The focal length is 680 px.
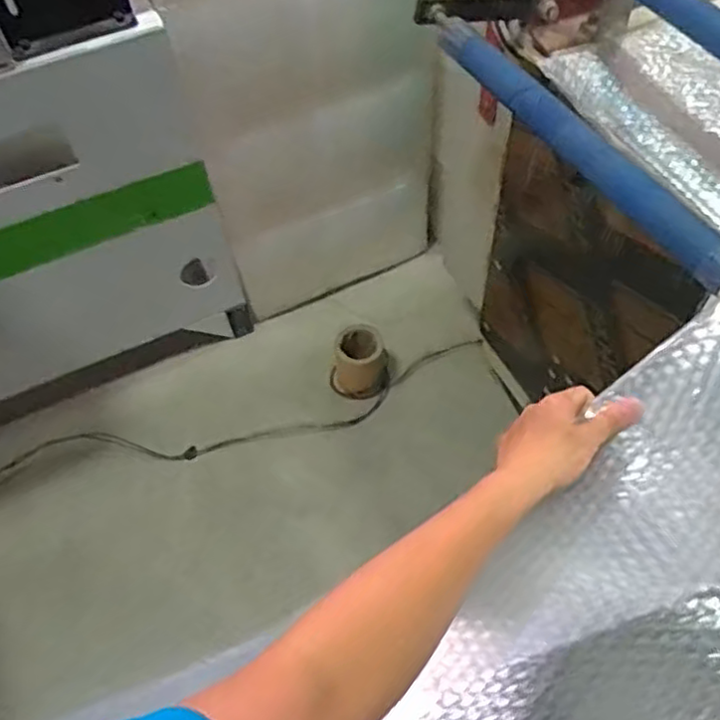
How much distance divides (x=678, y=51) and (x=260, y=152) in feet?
2.379

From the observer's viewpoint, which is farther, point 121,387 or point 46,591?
point 121,387

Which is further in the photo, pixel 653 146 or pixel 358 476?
pixel 358 476

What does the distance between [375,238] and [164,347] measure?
523 millimetres

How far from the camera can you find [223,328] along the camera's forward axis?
152.5cm

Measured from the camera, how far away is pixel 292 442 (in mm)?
1416

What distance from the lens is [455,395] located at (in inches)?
55.92

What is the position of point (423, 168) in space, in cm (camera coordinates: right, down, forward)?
(13.3, -40.4, 144.5)

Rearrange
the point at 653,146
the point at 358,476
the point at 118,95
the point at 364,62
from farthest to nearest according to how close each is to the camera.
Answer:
the point at 358,476 → the point at 364,62 → the point at 118,95 → the point at 653,146

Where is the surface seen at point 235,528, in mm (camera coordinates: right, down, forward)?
(-251, 339, 1375)

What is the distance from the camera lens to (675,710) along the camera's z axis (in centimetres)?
44.5

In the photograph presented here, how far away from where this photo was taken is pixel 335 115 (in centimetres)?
128.0

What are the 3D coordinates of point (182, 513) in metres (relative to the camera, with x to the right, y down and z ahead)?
(-0.353, 0.305, 1.360)

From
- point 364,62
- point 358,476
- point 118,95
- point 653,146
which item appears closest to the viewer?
point 653,146

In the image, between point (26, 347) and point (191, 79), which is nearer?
point (191, 79)

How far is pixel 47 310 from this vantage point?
4.184 ft

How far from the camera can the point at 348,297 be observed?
1604 millimetres

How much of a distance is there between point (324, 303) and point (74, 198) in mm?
608

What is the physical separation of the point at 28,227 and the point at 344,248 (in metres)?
0.639

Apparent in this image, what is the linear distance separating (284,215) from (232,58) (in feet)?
1.167

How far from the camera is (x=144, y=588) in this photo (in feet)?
4.343

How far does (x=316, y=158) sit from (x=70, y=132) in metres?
0.451

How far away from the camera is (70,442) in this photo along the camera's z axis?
1428mm
